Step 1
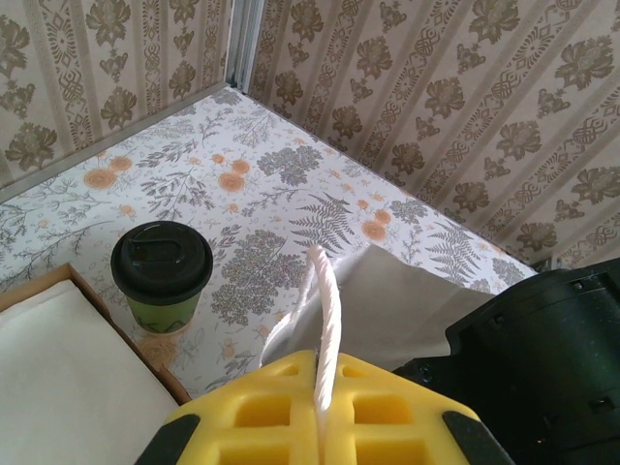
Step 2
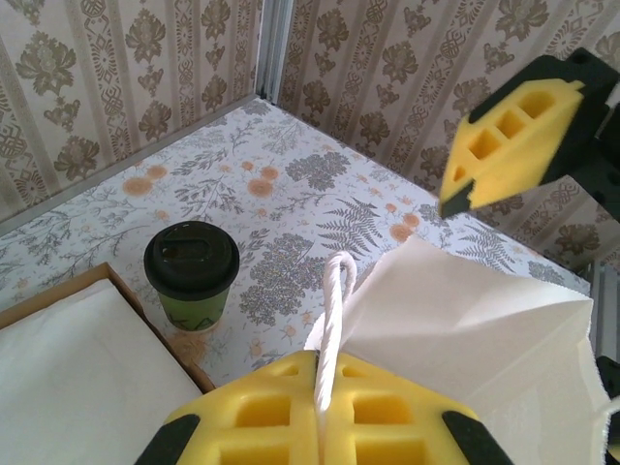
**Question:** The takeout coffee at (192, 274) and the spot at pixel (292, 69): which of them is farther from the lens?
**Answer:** The spot at pixel (292, 69)

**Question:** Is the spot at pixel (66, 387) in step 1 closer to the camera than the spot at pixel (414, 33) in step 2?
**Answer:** Yes

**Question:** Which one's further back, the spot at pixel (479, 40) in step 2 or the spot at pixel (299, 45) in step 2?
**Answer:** The spot at pixel (299, 45) in step 2

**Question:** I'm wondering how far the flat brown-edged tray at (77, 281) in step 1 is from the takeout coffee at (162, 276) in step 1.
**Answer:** Approximately 12.2 centimeters

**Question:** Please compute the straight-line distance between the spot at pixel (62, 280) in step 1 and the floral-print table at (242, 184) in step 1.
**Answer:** Approximately 28.6 centimeters

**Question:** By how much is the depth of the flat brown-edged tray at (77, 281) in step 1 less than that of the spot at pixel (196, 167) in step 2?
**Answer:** 22.8 centimeters

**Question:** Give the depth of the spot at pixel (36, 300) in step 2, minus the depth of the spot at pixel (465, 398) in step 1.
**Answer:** 21.8 centimeters

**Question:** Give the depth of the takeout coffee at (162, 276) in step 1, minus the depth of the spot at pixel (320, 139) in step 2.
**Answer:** -40.5 centimeters

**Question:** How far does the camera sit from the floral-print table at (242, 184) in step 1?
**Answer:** Approximately 59.3 centimeters

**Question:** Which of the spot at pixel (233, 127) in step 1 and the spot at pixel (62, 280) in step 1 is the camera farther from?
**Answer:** The spot at pixel (233, 127) in step 1

